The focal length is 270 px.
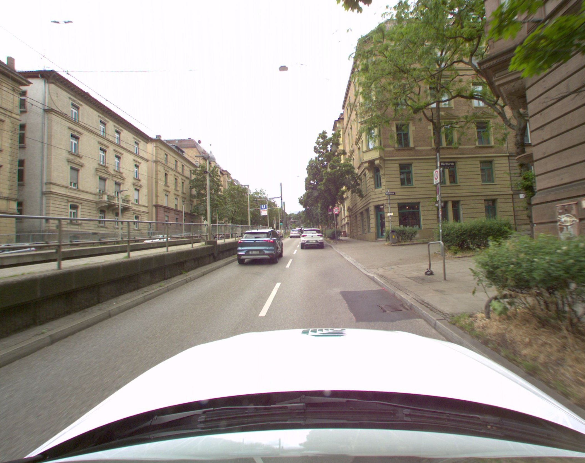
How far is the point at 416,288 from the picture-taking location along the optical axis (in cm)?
562

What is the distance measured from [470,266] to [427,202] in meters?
19.9

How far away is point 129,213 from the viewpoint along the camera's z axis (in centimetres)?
3723

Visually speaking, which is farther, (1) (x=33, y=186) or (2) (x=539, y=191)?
(1) (x=33, y=186)

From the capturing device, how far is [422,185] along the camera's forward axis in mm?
21855

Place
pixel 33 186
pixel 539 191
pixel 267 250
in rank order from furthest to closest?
pixel 33 186 > pixel 267 250 > pixel 539 191

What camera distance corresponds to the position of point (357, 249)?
1689cm

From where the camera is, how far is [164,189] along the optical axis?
150 feet

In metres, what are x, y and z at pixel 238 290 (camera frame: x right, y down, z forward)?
(-1.34, 1.48, 7.16)

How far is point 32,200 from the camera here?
26749 millimetres

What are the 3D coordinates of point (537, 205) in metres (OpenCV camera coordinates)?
(5.96, -0.61, 5.95)

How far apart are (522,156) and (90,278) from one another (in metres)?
10.5

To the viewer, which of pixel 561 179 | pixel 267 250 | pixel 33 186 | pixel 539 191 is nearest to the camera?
pixel 561 179

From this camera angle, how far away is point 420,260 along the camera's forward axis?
10.00 metres

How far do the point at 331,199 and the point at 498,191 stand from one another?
47.7 ft

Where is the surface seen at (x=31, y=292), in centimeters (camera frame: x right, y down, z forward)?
(-376, 87, 439)

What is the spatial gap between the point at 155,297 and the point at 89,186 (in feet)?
102

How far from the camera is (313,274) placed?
922 centimetres

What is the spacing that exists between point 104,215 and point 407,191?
32818 millimetres

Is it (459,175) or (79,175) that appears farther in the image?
(79,175)

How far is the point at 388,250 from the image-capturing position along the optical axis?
1480cm

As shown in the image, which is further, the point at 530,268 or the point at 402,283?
the point at 402,283

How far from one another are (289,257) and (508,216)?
32.7 feet
